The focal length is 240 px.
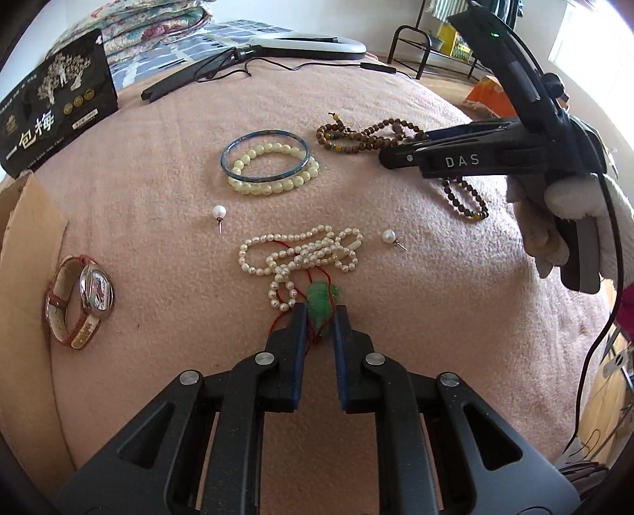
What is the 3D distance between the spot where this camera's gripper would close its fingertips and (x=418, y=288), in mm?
60

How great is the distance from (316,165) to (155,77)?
380mm

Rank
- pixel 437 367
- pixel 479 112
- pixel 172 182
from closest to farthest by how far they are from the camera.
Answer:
pixel 437 367
pixel 172 182
pixel 479 112

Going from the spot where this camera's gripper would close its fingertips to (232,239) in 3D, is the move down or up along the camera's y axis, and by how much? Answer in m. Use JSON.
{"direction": "up", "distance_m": 0.041}

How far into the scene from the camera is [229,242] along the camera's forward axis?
135 mm

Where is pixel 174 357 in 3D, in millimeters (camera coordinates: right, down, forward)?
(-72, 54, 98)

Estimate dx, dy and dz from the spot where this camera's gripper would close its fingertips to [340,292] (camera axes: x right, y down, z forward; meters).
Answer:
(0.012, -0.012, -0.003)

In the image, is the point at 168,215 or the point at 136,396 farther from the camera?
the point at 168,215

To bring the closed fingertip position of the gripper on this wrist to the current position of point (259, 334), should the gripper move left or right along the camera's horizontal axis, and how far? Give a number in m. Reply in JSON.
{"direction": "left", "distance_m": 0.028}

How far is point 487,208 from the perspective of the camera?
7.21 inches

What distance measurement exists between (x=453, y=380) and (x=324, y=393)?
2.41 inches

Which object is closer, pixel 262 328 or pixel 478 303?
pixel 262 328

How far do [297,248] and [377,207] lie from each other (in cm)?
6.3

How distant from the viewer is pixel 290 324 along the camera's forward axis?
10.0 cm

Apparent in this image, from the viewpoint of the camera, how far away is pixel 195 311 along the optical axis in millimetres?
112

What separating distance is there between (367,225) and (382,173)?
0.184ft

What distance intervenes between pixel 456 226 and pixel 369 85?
0.252 m

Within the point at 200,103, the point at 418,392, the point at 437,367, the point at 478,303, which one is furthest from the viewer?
the point at 200,103

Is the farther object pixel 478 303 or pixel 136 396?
pixel 478 303

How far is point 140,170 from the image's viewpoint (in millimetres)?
159

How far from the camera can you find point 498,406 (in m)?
0.097

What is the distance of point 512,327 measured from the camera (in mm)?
126

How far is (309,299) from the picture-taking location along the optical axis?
12.4 centimetres

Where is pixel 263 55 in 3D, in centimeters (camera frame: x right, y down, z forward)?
(-9.8, -35.2, 33.0)

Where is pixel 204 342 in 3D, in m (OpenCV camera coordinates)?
(-0.056, 0.046, 0.105)

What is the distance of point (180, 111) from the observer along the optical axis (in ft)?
0.694
